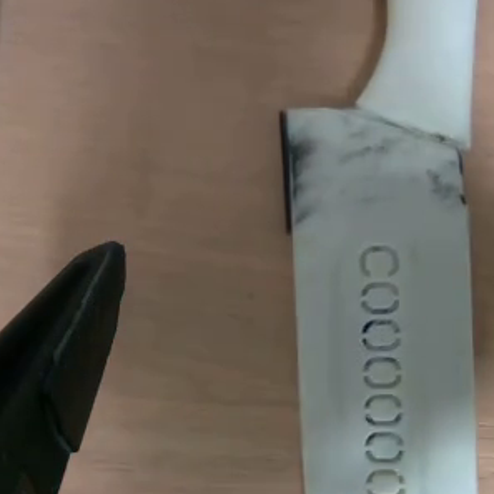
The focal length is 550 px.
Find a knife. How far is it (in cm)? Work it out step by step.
Location: (401, 386)
Edge pixels: (293, 263), (469, 263)
Size in the image = 469 - 293 = 176 px
Physical size ~ 4.5 cm
Depth = focal length * physical size / size in the image = 550 * 4.5 / 176 = 14.1 cm
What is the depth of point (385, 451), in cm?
13.3
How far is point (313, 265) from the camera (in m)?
0.138
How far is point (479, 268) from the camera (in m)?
0.149
